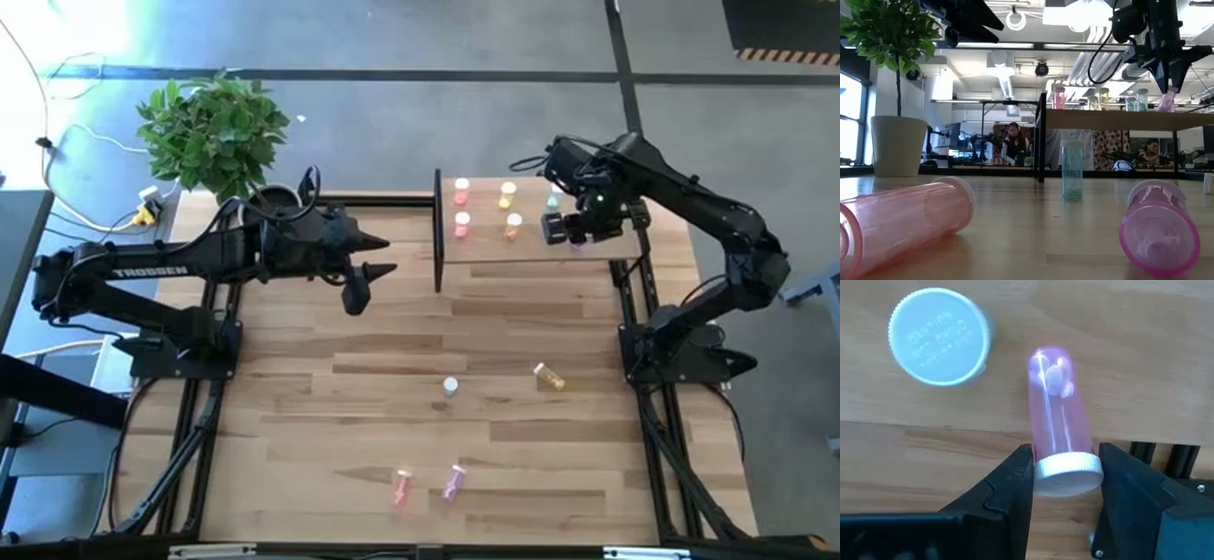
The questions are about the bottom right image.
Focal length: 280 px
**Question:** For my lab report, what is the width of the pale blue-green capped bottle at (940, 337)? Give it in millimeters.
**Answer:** About 27 mm

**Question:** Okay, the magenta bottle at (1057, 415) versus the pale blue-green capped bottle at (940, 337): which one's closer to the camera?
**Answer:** The pale blue-green capped bottle

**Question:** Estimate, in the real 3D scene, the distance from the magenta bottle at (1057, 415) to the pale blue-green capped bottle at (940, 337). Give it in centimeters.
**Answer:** About 5.2 cm

